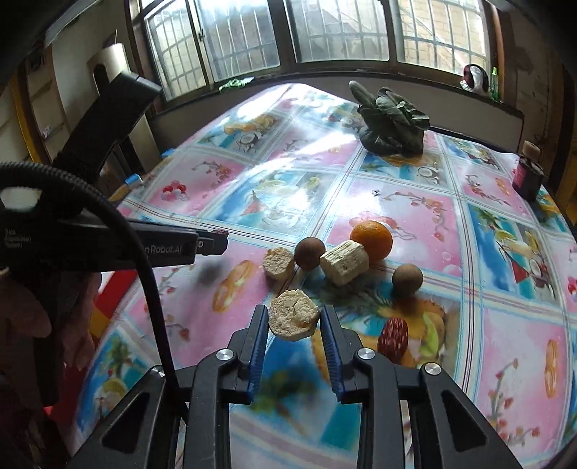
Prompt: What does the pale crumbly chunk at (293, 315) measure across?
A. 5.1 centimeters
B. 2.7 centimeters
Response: B. 2.7 centimeters

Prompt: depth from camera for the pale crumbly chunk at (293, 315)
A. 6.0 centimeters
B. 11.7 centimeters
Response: B. 11.7 centimeters

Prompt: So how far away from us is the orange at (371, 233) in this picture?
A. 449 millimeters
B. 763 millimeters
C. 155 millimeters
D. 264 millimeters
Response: C. 155 millimeters

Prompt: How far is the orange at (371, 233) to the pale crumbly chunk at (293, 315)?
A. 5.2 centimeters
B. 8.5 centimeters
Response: B. 8.5 centimeters

